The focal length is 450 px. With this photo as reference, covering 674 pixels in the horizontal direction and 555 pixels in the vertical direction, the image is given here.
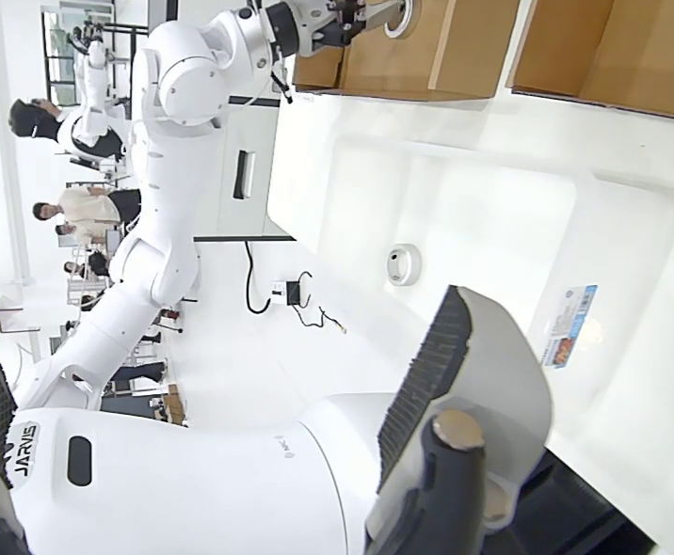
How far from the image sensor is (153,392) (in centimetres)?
466.0

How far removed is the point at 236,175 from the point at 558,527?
973 mm

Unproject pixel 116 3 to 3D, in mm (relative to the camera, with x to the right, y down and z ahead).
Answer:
(-2422, -3058, 4668)

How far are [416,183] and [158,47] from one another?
1.068ft

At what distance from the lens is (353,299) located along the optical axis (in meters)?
0.680

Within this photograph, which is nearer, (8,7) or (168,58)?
(168,58)

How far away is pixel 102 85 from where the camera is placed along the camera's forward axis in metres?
1.697

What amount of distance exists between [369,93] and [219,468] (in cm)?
50.3

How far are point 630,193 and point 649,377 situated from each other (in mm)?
129

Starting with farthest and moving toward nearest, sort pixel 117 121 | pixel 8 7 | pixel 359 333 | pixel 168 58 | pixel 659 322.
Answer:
pixel 8 7
pixel 117 121
pixel 359 333
pixel 168 58
pixel 659 322

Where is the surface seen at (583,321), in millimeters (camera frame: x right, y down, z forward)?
(185, 35, 392)

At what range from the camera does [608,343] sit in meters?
0.377

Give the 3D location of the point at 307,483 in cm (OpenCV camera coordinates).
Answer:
(-3.5, 22.1, 47.6)

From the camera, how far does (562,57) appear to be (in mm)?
364

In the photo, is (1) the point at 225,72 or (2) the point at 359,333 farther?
(2) the point at 359,333

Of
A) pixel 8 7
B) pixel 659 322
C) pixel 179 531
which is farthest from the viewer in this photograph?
pixel 8 7

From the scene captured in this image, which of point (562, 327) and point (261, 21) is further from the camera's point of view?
point (261, 21)

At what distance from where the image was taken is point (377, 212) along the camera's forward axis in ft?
2.043

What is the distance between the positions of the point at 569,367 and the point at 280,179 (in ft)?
2.043

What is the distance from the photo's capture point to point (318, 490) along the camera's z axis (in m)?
0.475

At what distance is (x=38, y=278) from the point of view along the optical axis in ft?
17.049

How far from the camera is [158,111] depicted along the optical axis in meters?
0.489

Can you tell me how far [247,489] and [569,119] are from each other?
1.434 feet
